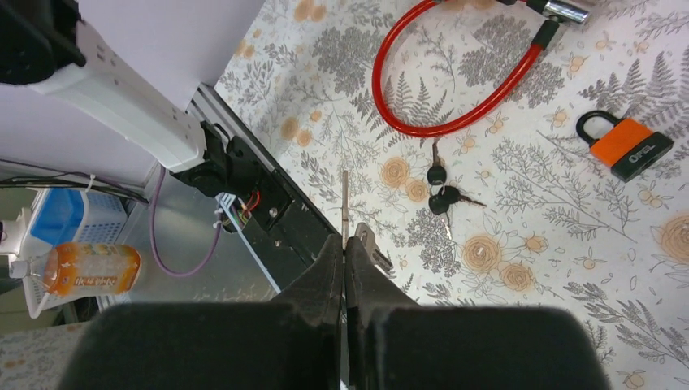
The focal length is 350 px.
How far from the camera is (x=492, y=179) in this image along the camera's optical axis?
1.271ft

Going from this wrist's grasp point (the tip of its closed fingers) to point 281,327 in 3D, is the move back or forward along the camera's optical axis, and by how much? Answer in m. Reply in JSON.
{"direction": "back", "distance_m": 0.116}

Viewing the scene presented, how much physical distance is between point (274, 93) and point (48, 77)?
37.3cm

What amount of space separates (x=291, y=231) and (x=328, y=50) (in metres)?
0.295

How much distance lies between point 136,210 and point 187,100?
28.7 cm

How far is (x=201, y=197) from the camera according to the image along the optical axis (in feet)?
2.236

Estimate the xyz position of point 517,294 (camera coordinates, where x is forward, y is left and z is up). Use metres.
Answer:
(0.354, -0.172, -0.097)

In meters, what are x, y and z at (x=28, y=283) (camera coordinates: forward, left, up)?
(0.872, 0.801, -0.211)

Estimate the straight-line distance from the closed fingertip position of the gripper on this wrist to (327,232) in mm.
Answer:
351

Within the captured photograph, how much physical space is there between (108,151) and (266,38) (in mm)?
412

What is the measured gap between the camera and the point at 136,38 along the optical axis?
0.637m

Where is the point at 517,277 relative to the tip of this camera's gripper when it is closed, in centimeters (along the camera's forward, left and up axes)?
(20.7, -17.4, -6.2)

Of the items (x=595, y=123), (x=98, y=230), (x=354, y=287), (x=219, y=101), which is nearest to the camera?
(x=354, y=287)

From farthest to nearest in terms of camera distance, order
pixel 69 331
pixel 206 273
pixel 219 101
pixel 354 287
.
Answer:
1. pixel 69 331
2. pixel 219 101
3. pixel 206 273
4. pixel 354 287

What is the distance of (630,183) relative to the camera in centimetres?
31.8

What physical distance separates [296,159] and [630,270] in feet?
1.432

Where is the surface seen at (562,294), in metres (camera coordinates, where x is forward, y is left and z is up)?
(0.333, -0.206, -0.091)

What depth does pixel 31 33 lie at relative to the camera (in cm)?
24.3

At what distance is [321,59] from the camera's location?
0.568 m

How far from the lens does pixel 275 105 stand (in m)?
0.612

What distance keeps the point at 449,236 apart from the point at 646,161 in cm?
19.0

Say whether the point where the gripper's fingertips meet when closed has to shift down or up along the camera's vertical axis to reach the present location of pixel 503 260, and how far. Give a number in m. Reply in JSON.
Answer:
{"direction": "down", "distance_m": 0.046}

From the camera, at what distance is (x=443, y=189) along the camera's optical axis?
16.08 inches

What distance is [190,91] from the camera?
761mm

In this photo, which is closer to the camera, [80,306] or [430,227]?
[430,227]

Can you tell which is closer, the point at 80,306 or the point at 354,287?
the point at 354,287
